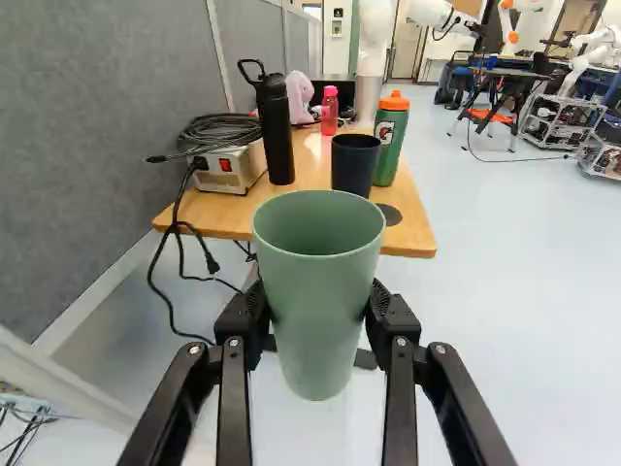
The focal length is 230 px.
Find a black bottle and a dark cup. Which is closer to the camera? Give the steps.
Black bottle: at (273, 102), depth ≈ 50.8 cm
Dark cup: at (354, 150), depth ≈ 38.3 cm
Depths: 38.3 < 50.8
Answer: dark cup
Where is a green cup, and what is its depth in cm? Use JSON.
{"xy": [317, 238], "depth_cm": 17.9}
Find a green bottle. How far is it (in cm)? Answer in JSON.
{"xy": [391, 116], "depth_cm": 52.4}
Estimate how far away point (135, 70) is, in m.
0.48
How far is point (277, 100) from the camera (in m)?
0.51
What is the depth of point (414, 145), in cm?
299.9
